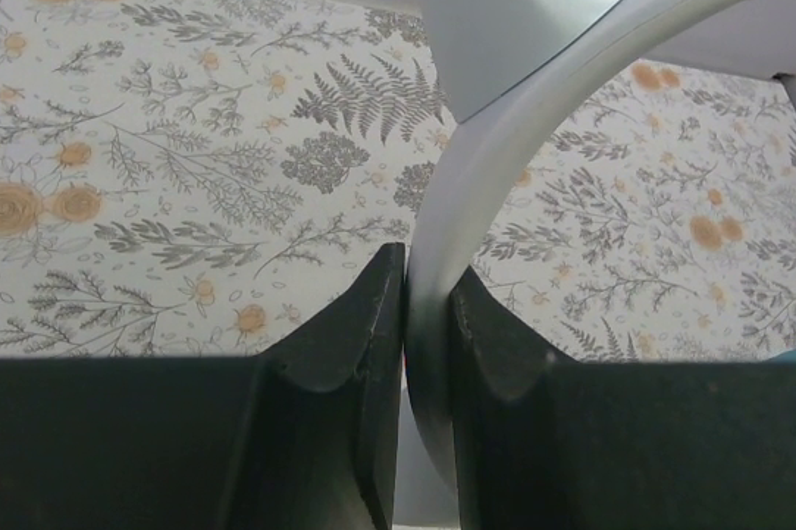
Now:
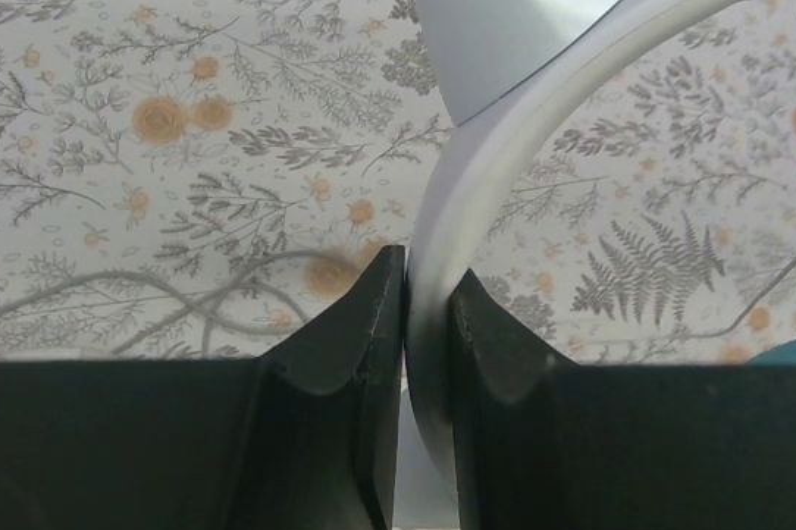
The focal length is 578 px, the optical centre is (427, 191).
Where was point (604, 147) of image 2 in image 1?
[517, 251]
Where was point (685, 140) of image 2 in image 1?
[595, 246]
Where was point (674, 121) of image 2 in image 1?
[583, 227]
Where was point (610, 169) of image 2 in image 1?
[525, 274]
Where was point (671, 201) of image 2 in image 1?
[590, 308]
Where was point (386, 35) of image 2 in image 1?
[288, 133]
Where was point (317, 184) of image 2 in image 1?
[200, 286]
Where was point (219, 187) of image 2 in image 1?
[73, 288]
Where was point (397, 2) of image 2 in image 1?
[300, 102]
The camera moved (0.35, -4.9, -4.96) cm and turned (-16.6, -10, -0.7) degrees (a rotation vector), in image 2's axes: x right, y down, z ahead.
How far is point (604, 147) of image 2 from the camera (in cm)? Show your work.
Match in image 1: (517, 251)
Lens distortion: small
Corrected for the turn = (517, 251) rotated by (16.6, 10, 0.7) degrees = (627, 82)
Parallax in y = 82 - 147 = -65 px
Pixels from centre = 82 - 191 = -109 px
Depth = (focal length × move down - pixels from centre × move ahead) / parallax = (578 × (-4.9) - (-109) × (-4.96)) / (-65) = (-2832.2 - 540.64) / (-65) = -3372.84 / (-65) = 51.9 cm
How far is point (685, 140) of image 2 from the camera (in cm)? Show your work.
Match in image 1: (595, 246)
Lens distortion: small
Corrected for the turn = (595, 246) rotated by (16.6, 10, 0.7) degrees = (716, 77)
Parallax in y = 77 - 140 = -63 px
Pixels from centre = 77 - 191 = -114 px
Depth = (focal length × move down - pixels from centre × move ahead) / parallax = (578 × (-4.9) - (-114) × (-4.96)) / (-63) = (-2832.2 - 565.44) / (-63) = -3397.64 / (-63) = 53.9 cm
